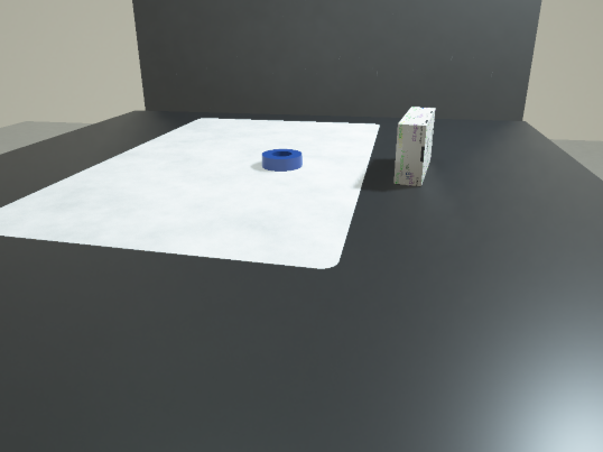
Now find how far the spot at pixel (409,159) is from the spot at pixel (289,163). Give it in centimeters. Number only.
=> 17.7
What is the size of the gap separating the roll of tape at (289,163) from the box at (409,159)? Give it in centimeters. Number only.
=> 14.6
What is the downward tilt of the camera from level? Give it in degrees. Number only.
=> 24
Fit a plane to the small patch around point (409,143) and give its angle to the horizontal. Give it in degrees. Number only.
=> 90
